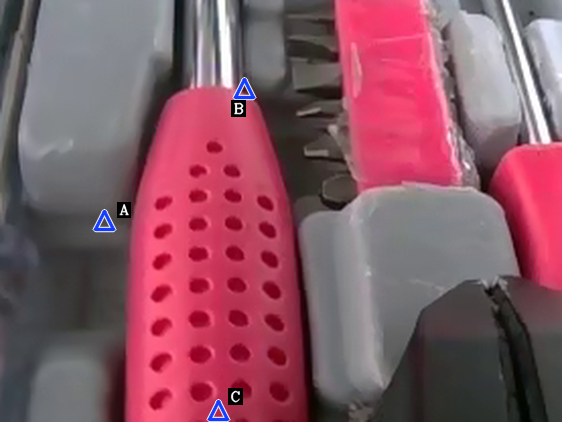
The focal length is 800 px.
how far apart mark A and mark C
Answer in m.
Best guess: 0.036 m.

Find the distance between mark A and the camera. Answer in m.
Roughly 0.119 m from the viewpoint.

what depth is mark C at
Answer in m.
0.096 m from the camera.

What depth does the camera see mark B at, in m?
0.132 m.

